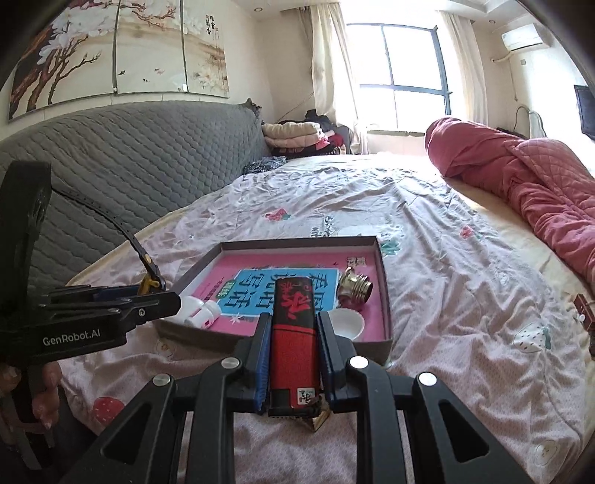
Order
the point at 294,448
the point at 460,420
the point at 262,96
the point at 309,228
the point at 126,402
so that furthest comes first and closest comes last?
the point at 262,96 > the point at 309,228 > the point at 126,402 > the point at 294,448 > the point at 460,420

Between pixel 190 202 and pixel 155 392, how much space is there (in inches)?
42.33

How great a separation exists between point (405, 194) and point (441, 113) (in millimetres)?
3357

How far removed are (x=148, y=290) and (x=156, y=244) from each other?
1.594 ft

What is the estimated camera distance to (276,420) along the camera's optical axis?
0.165m

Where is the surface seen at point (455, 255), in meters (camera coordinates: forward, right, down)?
(0.325, 0.276, -0.009)

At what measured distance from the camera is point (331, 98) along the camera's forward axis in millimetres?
2176

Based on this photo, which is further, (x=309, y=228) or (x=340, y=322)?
(x=309, y=228)

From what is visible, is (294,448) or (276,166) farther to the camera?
(276,166)

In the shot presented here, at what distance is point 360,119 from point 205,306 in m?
2.779

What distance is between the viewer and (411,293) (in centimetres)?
26.9

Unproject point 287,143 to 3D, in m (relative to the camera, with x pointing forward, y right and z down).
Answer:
(1.797, -0.071, -1.013)

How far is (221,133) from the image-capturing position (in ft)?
4.000

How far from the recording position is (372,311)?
0.256 meters

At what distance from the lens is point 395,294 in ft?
0.916

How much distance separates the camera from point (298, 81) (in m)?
2.227

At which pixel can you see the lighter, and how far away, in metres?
(293, 335), 0.104 metres

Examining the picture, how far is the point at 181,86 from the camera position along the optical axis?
41.30 inches
